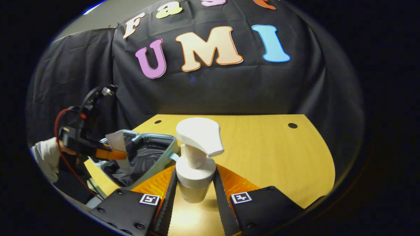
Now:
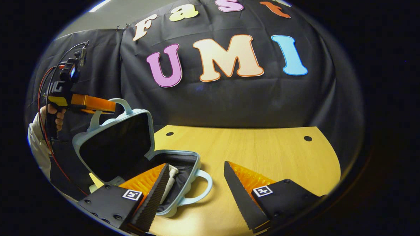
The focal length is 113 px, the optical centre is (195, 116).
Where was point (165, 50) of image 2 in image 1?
[150, 45]
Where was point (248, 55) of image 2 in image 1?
[227, 45]
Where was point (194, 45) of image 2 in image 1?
[176, 38]
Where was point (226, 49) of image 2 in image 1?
[205, 40]
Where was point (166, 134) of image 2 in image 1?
[155, 122]
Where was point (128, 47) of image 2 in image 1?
[119, 44]
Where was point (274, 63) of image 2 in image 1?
[254, 51]
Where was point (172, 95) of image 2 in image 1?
[159, 85]
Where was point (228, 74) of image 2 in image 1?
[208, 63]
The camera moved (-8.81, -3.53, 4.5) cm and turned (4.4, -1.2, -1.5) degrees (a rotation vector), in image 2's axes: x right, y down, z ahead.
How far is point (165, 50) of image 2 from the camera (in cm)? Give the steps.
Match in image 1: (150, 45)
Lens distortion: too large to triangulate
Depth by eye ≈ 63.3 cm
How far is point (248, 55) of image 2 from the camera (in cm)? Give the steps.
Match in image 1: (227, 45)
Lens distortion: too large to triangulate
Depth by eye ≈ 50.0 cm
